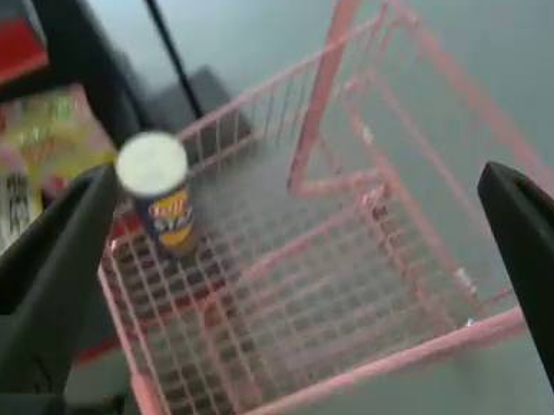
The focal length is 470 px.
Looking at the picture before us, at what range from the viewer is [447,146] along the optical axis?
1348 mm

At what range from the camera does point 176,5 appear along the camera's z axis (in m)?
1.665

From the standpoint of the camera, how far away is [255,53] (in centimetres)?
160.3

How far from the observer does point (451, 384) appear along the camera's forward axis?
1053mm

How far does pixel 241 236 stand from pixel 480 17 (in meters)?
1.059

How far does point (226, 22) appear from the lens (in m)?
1.643

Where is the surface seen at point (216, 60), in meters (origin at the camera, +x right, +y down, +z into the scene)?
(-0.206, -0.502, 1.597)

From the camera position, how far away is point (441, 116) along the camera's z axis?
4.534ft

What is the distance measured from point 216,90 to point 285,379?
0.929m

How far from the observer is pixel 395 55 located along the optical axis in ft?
4.845

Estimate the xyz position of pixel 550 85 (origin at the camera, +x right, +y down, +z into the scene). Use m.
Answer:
(0.825, -0.369, 1.435)

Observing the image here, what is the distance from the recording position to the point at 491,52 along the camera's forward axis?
1483mm

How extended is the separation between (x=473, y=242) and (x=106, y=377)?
959 millimetres

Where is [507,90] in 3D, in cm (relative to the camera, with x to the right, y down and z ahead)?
(69.8, -35.3, 143.8)

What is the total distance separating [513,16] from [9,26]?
1.557 m

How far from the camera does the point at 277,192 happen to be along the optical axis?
4.396 ft
